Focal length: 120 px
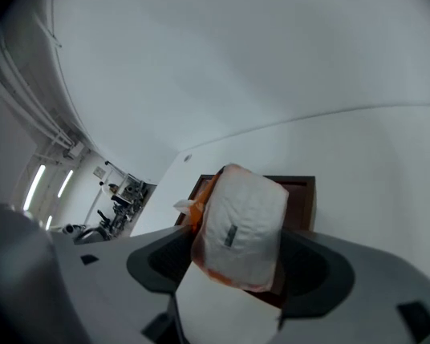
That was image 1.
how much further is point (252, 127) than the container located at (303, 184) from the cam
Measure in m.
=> approximately 0.29 metres
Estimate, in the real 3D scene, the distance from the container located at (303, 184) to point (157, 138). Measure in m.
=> approximately 0.87 metres
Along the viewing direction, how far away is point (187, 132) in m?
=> approximately 0.62 metres
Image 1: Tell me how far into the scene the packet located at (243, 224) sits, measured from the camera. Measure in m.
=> approximately 0.09 metres
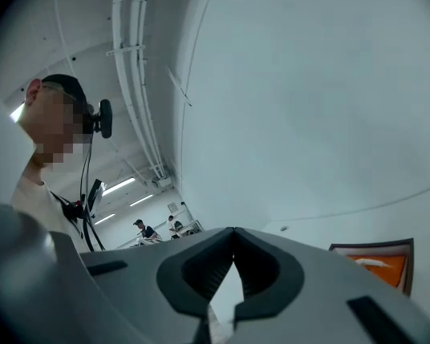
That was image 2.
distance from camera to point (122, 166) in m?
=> approximately 3.21 metres
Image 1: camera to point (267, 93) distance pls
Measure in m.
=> approximately 0.28 metres
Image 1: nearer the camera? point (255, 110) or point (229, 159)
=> point (255, 110)
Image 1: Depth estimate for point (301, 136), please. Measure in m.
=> approximately 0.27 metres
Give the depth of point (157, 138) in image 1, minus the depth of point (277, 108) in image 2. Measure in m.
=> 0.34 metres
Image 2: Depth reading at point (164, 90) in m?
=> approximately 1.65 metres
